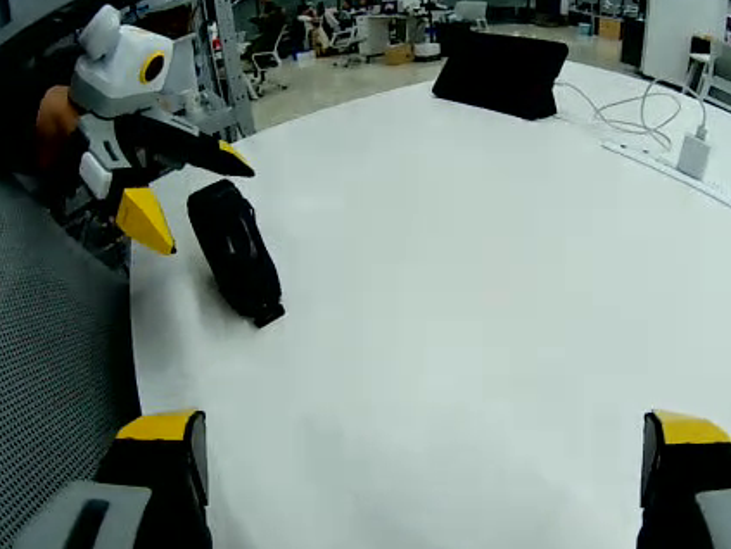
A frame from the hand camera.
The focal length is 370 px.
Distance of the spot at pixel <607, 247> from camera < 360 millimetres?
Yes

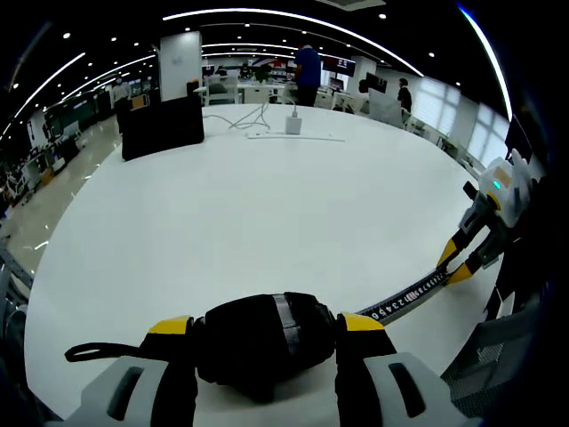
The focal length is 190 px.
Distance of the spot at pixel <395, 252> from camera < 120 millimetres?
No

